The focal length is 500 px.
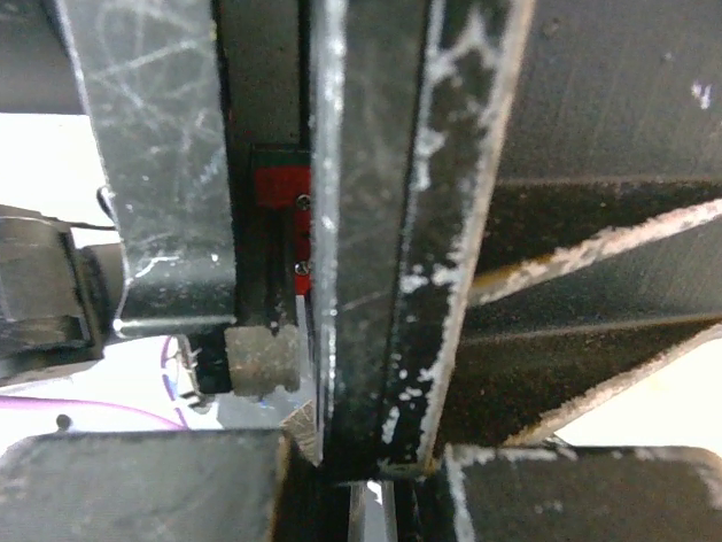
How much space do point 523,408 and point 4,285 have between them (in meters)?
0.260

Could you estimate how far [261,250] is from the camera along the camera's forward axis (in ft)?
0.201

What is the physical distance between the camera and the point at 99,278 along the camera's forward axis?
29.2 centimetres

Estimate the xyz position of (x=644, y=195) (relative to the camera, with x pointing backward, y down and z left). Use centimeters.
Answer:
(-5.6, -0.9, -3.3)

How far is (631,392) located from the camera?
0.153 m

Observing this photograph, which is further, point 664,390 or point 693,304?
point 664,390

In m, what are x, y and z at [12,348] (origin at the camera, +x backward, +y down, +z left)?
(-0.233, 0.036, 0.161)

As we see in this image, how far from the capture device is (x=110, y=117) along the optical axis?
41 mm

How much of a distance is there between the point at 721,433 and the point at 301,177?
14.5 centimetres

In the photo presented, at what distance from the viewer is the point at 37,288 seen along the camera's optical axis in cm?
24.8

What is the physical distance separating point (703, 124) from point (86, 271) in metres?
0.310

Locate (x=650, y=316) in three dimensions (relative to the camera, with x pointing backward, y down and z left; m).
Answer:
(-0.068, 0.006, -0.041)

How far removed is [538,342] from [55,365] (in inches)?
10.16

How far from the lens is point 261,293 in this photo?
0.183 feet

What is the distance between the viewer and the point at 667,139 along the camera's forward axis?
0.176ft

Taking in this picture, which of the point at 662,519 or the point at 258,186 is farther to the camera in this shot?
the point at 258,186

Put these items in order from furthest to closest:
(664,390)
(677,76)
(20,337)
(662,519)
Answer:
(20,337)
(664,390)
(677,76)
(662,519)

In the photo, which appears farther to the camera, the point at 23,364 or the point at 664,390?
the point at 23,364

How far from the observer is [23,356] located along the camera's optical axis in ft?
0.794

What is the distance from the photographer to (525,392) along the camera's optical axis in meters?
0.061

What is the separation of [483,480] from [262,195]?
0.155 feet

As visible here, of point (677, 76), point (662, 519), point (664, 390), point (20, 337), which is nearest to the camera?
point (662, 519)

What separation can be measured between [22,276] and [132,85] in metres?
0.253
